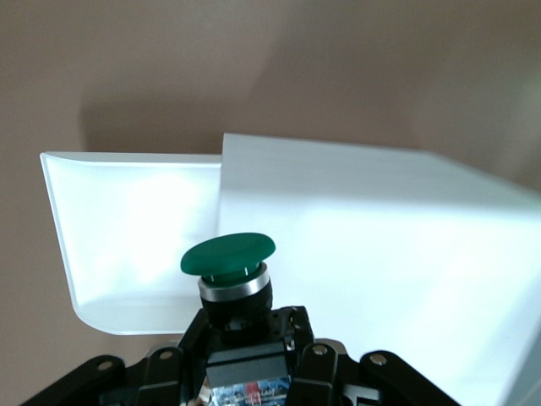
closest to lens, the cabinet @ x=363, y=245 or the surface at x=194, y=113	cabinet @ x=363, y=245
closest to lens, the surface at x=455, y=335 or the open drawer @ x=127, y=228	surface at x=455, y=335
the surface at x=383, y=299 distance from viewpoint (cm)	32.0
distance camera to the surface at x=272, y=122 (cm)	51.4
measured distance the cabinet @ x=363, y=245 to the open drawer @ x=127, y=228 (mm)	344
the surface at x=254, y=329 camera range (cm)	12.4
